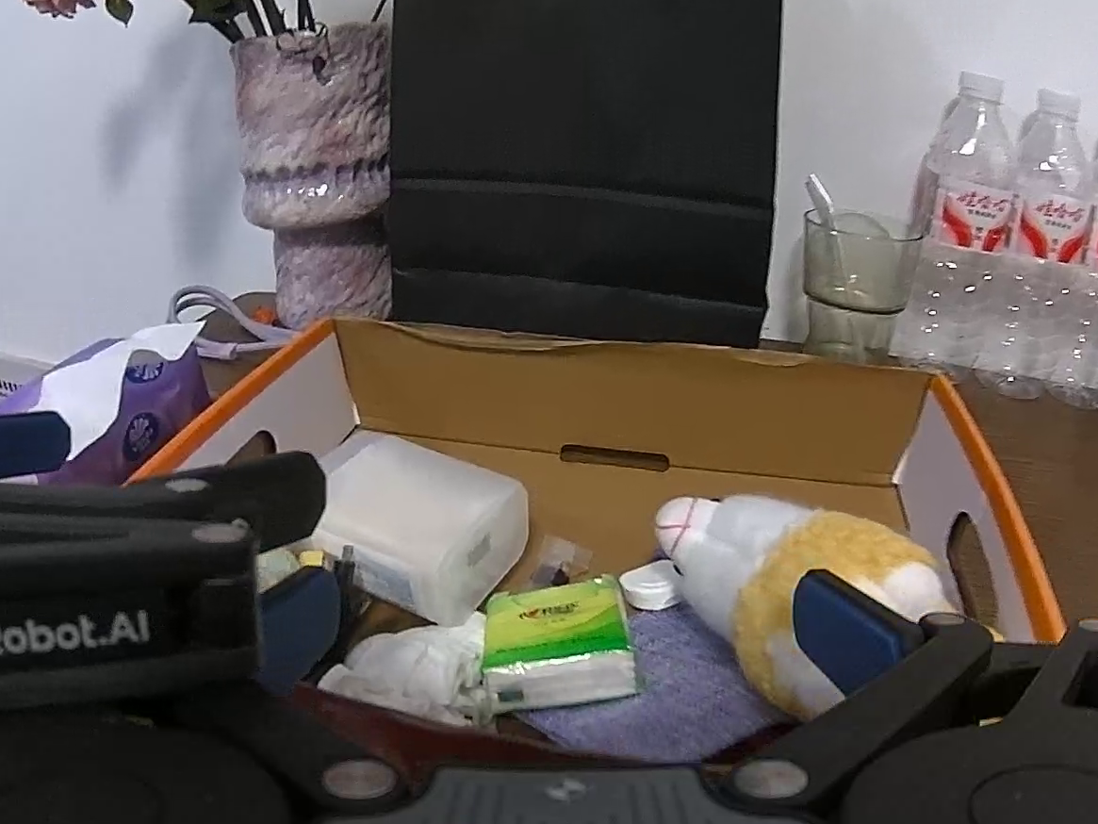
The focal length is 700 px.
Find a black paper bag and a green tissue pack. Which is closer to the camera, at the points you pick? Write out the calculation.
Black paper bag: pixel (589, 62), depth ≈ 38.8 cm
Green tissue pack: pixel (557, 645), depth ≈ 21.6 cm
Depths: 21.6 < 38.8
Closer: green tissue pack
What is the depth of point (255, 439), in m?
0.315
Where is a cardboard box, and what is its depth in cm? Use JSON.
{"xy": [604, 428], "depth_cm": 37.3}
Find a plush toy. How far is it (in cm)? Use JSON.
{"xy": [741, 552], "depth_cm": 21.2}
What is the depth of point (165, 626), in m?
0.069
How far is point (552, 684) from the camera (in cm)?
20.5
